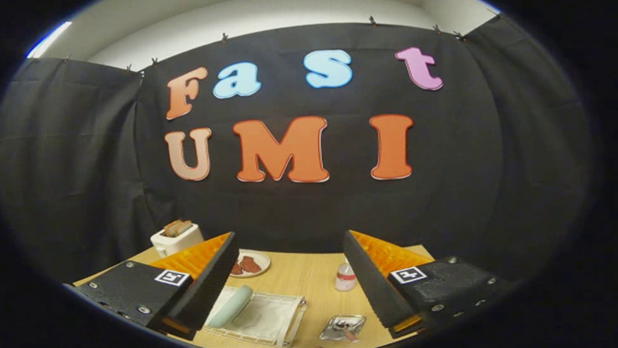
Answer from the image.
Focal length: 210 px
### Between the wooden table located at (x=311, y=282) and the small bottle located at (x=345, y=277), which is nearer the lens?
small bottle

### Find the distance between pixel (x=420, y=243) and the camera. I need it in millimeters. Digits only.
735

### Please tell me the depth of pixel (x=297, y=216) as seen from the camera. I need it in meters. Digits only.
0.780

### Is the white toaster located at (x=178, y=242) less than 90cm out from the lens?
Yes

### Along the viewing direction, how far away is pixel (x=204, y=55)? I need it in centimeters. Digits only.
72.5

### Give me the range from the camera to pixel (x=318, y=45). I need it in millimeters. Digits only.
663

